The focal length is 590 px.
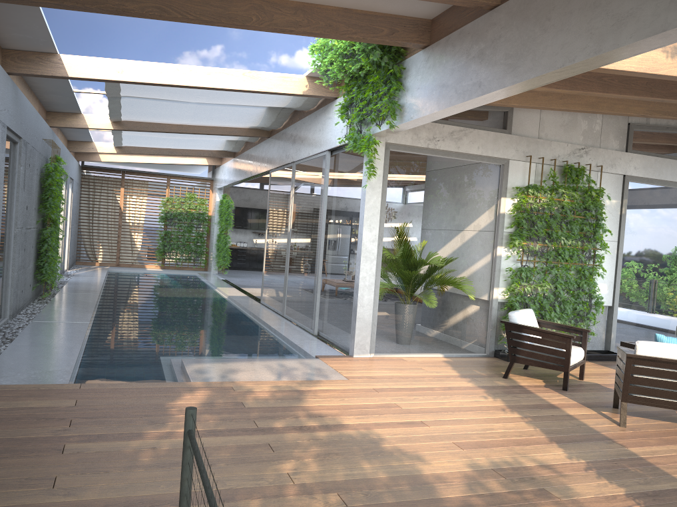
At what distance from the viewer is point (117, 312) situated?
9.94m

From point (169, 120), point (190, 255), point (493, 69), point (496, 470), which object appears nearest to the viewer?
point (496, 470)

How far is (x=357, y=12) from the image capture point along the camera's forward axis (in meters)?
5.59

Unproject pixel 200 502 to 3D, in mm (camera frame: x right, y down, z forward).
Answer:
(-731, 1316, 3118)

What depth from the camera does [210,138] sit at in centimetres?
1311

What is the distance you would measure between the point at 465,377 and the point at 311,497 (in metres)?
3.63

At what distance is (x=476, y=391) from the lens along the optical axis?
596 centimetres

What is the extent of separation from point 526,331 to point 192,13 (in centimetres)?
467

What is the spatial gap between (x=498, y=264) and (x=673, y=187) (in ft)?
10.8

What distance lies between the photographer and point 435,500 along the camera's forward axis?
336 centimetres

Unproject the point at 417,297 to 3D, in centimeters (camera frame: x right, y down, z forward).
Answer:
(101, 56, 753)

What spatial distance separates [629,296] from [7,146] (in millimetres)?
8791

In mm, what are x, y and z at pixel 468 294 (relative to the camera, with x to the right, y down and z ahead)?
(1720, 540, 7786)

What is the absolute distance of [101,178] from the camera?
19.1 meters

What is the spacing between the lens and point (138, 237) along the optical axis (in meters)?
19.7

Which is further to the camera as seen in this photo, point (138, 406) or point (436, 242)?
point (436, 242)

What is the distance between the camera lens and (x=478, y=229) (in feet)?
25.5

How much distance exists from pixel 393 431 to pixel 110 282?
38.7 feet

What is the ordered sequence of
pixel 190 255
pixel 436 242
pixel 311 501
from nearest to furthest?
pixel 311 501 → pixel 436 242 → pixel 190 255

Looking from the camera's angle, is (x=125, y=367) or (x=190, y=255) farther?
(x=190, y=255)

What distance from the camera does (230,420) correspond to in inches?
177

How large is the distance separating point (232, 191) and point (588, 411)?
17.8 meters

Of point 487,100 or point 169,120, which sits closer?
point 487,100
